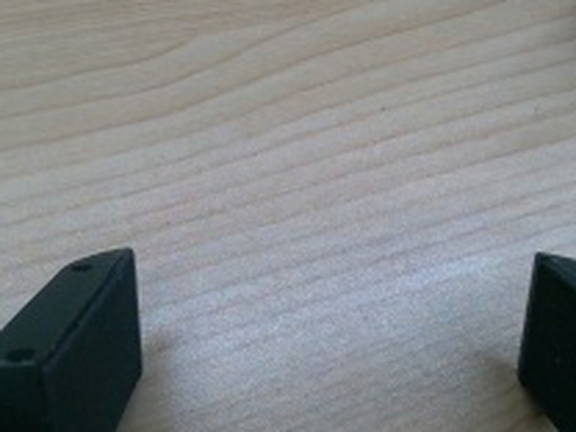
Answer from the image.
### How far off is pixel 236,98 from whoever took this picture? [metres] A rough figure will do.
I'd say 0.14m.

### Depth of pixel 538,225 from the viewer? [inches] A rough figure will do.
Roughly 5in.

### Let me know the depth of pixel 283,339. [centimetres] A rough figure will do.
Somewhere near 11cm.

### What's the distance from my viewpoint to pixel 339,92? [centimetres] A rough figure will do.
Around 15cm.

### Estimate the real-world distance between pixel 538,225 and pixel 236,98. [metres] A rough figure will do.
Looks like 0.07m.

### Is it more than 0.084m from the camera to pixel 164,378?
yep

